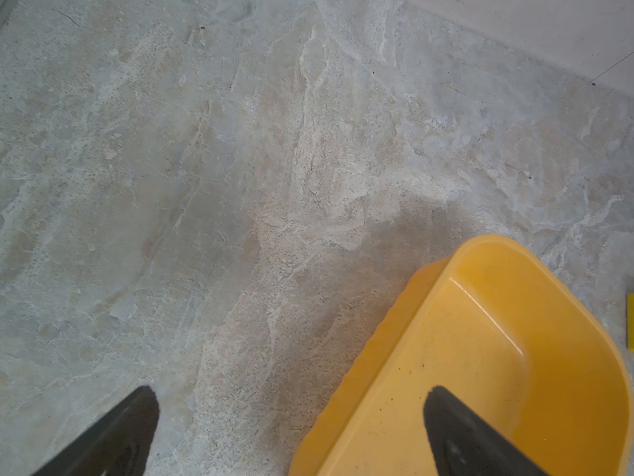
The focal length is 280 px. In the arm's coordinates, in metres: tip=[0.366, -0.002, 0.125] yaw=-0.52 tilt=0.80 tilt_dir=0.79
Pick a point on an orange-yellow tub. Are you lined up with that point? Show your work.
Orange-yellow tub: pixel (486, 330)
Spot straight below the gripper: (252, 360)
Error right in the picture ≈ 0.204 m
Error up in the picture ≈ 0.018 m
Picture right, in the arm's axes = (cos(yaw), sin(yaw)) = (cos(-0.52), sin(-0.52)) = (0.868, -0.497)
Picture up, in the arm's axes = (-sin(yaw), cos(yaw)) = (0.497, 0.868)
Move = error right × picture right + error up × picture up = 0.204 × (0.868, -0.497) + 0.018 × (0.497, 0.868) = (0.186, -0.086) m
Goal = tip + move = (0.366, -0.002) + (0.186, -0.086) = (0.552, -0.088) m
Distance to move = √(0.186² + (-0.086)²) = 0.205 m
Lined up (within 0.02 m)? 0.205 ≥ 0.02, so no
